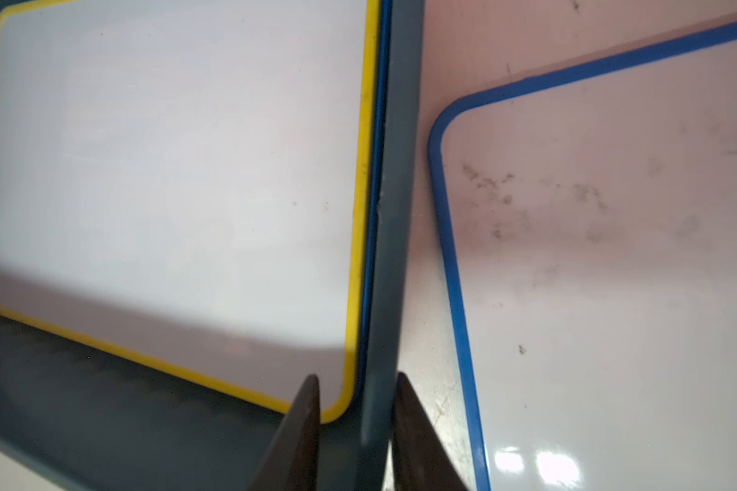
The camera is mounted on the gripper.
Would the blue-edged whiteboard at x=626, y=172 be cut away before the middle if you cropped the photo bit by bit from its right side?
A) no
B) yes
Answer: B
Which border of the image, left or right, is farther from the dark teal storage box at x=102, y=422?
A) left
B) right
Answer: B
